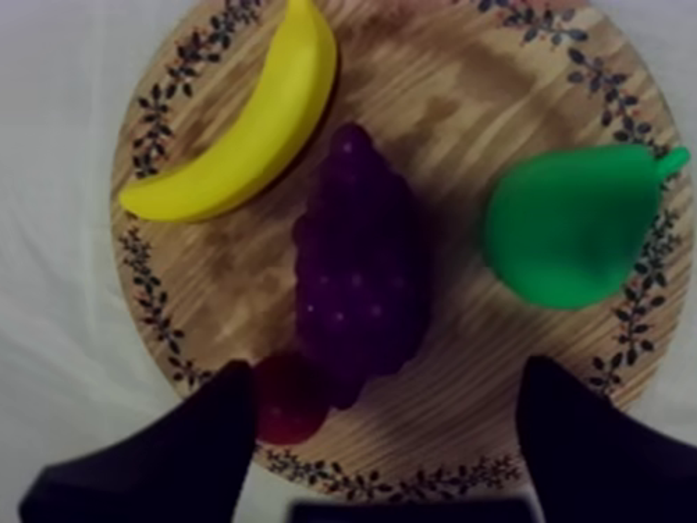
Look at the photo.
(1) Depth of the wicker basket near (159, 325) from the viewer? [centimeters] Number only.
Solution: not in the image
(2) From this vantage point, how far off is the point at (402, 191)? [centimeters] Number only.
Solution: 24.1
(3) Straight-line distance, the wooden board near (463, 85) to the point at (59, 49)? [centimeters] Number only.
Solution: 26.9
